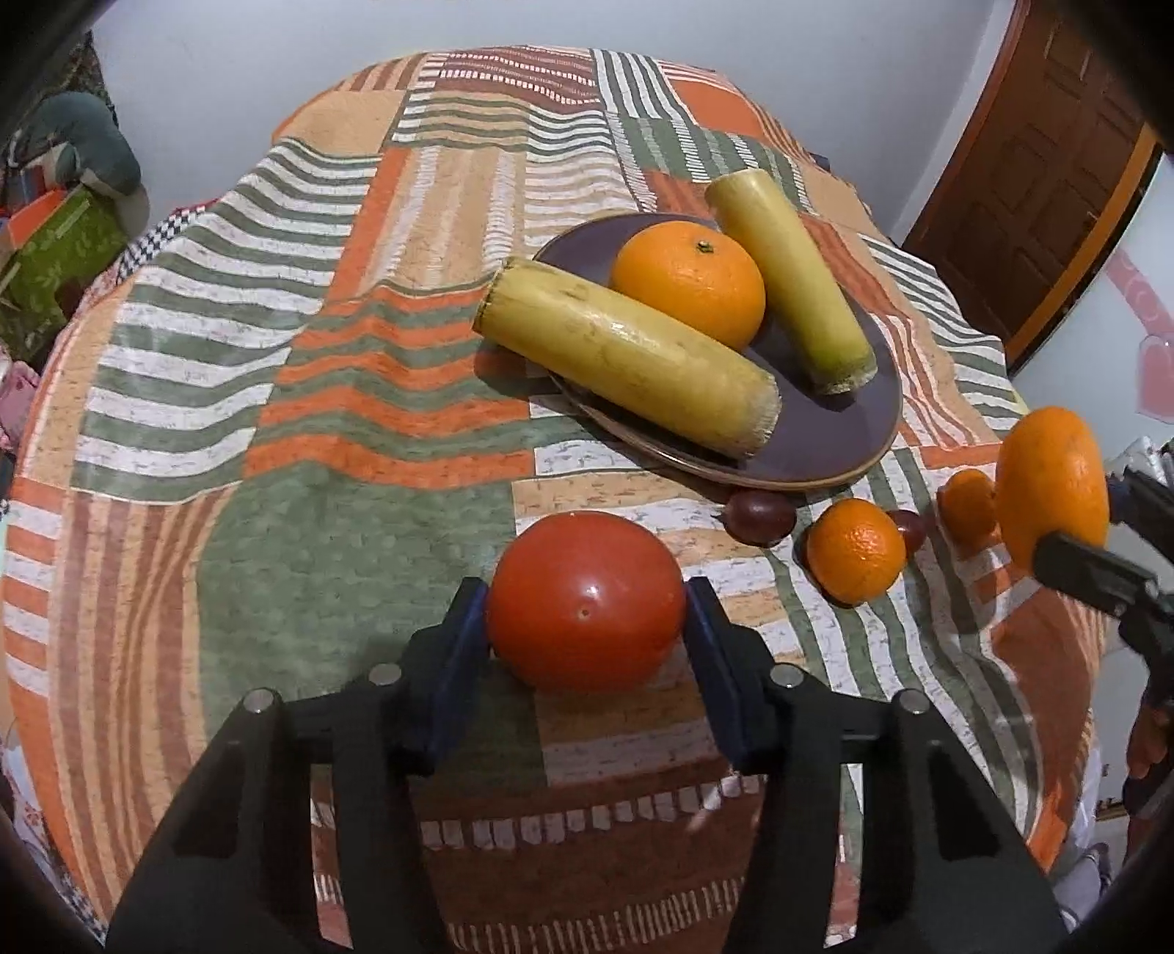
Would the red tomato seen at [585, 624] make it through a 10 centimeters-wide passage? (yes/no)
Yes.
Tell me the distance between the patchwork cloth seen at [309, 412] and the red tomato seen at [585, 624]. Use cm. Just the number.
13.2
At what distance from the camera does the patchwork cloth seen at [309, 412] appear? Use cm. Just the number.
14.8
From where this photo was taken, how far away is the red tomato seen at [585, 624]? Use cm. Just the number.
9.3
